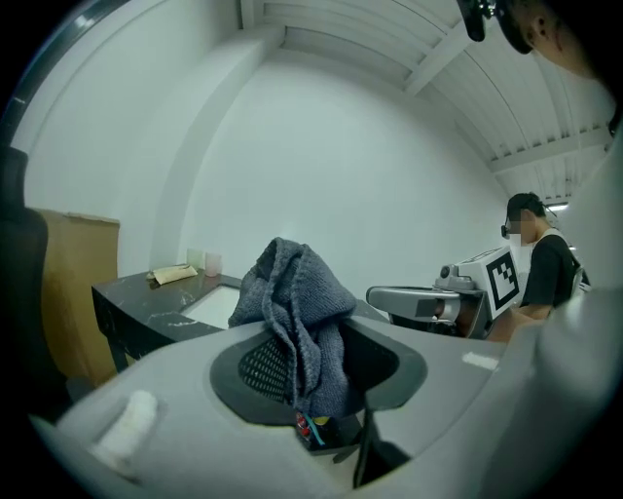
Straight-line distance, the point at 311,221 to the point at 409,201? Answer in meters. 0.688 m
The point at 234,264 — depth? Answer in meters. 0.671 m
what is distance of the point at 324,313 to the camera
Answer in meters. 0.079 m
